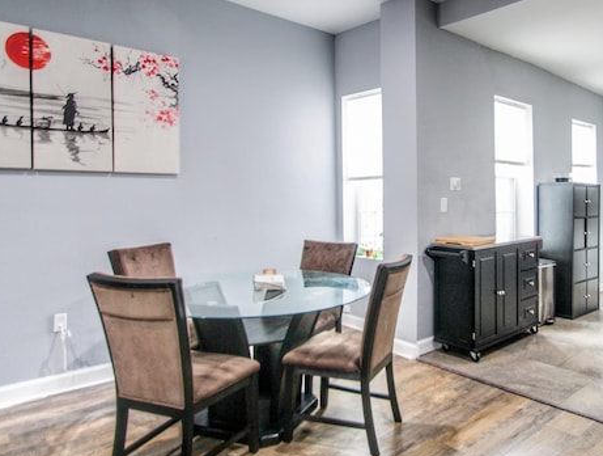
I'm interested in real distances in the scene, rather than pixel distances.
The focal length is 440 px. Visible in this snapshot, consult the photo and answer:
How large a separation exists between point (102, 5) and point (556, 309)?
16.8 feet

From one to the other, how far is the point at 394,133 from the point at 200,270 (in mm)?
1954

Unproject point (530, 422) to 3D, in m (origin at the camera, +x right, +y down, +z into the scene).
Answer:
(1.31, 1.11, 2.57)

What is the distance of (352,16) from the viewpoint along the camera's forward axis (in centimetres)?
399

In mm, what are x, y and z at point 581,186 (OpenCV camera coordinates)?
(3009, -451, 4736)

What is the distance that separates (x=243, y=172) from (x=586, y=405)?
9.65 feet

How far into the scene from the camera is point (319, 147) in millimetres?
4386

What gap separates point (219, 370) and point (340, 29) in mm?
3539

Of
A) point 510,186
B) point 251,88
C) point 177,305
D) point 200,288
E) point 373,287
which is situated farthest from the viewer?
point 510,186

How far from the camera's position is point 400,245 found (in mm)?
3673

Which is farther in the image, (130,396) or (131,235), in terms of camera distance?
(131,235)

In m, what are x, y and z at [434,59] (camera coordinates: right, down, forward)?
(1.12, -1.41, 3.64)

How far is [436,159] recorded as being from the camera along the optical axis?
3691 millimetres

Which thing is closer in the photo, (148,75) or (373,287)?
(373,287)

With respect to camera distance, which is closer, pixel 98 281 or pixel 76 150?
pixel 98 281

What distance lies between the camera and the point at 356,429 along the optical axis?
2.40 meters

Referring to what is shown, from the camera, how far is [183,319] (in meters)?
1.77

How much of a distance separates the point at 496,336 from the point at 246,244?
7.30 ft

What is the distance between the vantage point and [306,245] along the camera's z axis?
3610mm

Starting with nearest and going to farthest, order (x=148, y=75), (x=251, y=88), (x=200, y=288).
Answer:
(x=200, y=288) < (x=148, y=75) < (x=251, y=88)

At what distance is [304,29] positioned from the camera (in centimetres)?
420

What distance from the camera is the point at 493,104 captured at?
4.30m

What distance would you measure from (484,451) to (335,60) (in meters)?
3.64
